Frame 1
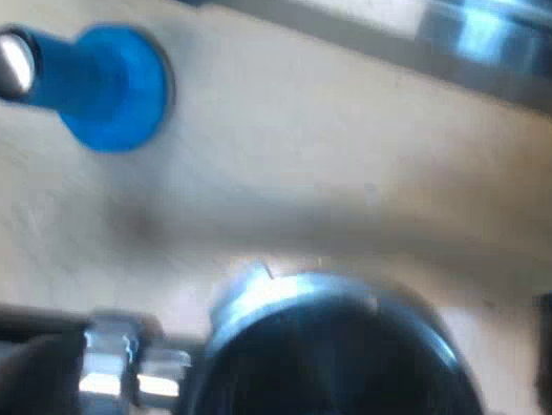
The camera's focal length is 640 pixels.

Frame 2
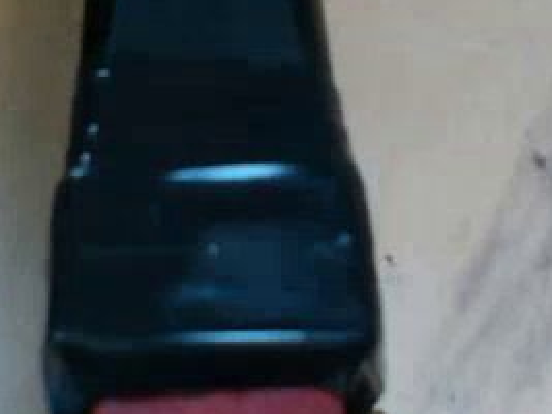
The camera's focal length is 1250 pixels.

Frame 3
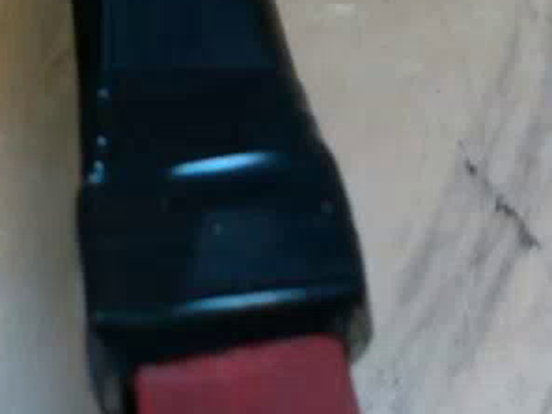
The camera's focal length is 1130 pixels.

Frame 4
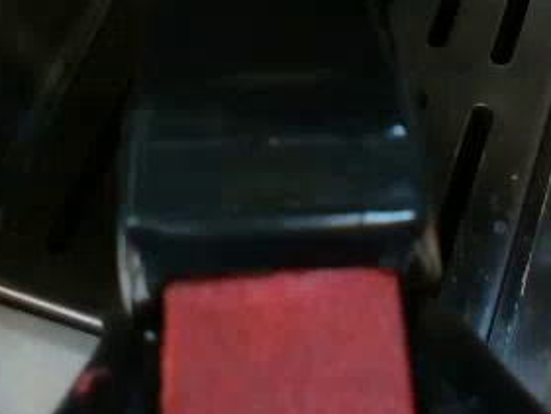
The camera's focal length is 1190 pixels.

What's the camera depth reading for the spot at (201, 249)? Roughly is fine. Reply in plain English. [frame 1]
Approximately 27 centimetres.
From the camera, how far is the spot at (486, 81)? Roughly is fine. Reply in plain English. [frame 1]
I'd estimate 20 centimetres.
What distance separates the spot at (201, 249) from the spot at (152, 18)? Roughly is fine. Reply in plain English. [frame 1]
The distance is about 10 centimetres.
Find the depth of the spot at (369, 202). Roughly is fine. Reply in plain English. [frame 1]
25 centimetres from the camera.
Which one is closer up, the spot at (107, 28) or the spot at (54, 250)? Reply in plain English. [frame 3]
The spot at (107, 28) sits closer.
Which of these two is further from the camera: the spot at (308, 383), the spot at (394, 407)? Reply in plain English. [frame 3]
The spot at (394, 407) sits farther back.
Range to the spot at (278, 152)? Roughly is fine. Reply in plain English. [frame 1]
I'd say 26 centimetres.
